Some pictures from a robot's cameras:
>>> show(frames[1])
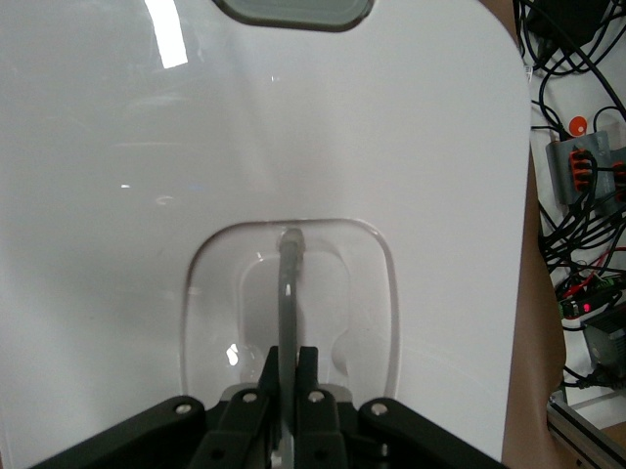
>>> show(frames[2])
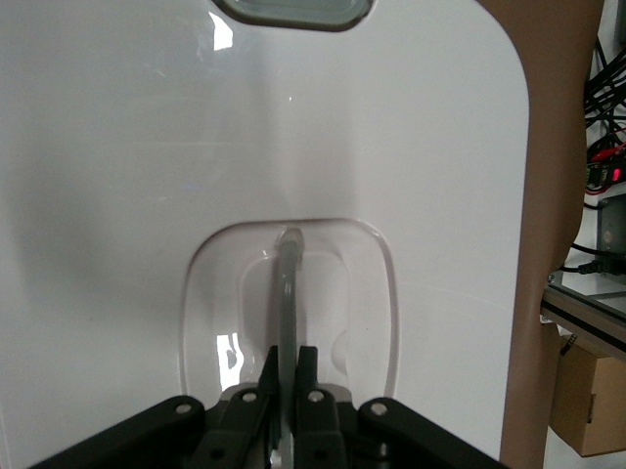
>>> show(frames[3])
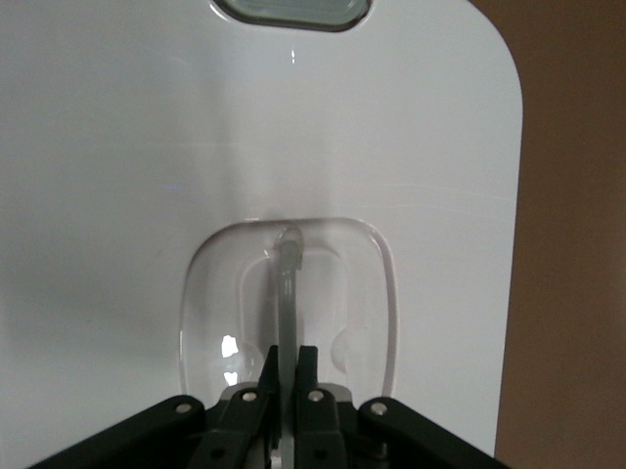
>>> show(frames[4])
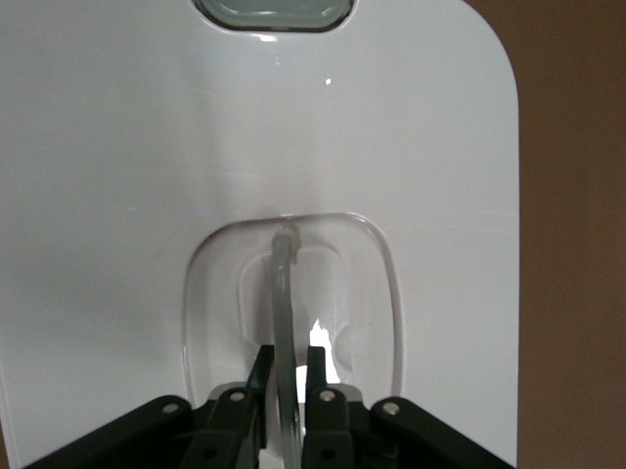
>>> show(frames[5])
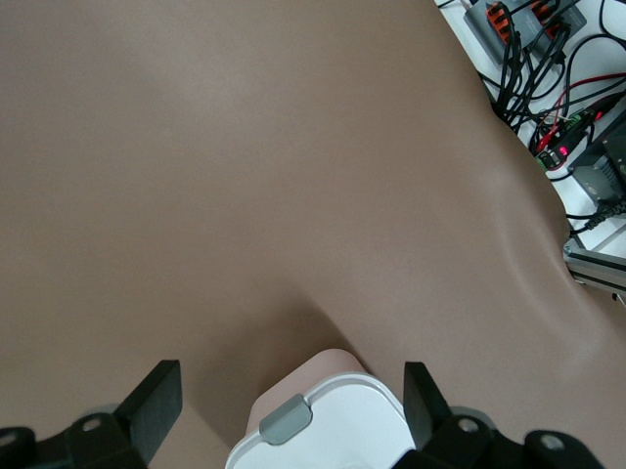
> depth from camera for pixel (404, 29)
54.8 centimeters
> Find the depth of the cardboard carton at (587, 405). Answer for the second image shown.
54.9 centimeters
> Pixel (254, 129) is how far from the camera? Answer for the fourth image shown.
16.1 centimeters
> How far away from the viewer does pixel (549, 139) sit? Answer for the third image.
37.5 centimeters
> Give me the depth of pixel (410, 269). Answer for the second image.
17.3 centimeters
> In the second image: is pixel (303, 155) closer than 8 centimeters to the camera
No
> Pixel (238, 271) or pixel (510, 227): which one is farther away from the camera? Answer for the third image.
Pixel (510, 227)
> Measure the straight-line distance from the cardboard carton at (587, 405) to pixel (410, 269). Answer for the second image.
56.4 centimeters
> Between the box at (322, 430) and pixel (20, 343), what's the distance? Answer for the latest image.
46.0 centimeters
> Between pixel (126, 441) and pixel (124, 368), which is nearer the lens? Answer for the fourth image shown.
Pixel (126, 441)
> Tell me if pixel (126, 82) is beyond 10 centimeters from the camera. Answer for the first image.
Yes
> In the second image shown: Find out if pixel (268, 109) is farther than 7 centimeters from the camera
Yes
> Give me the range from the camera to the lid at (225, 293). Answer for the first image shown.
18.3 centimeters
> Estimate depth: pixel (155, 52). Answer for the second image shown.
14.8 centimeters
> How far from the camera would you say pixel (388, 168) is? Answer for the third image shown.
17.6 centimeters
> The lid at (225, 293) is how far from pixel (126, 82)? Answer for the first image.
10.3 centimeters
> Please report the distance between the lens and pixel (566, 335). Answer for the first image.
61.5 centimeters
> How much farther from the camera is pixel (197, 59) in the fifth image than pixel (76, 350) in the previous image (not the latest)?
36.4 centimeters
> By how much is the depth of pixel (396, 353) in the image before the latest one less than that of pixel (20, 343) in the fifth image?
36.6 centimeters
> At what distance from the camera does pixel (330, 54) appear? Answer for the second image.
15.2 centimeters
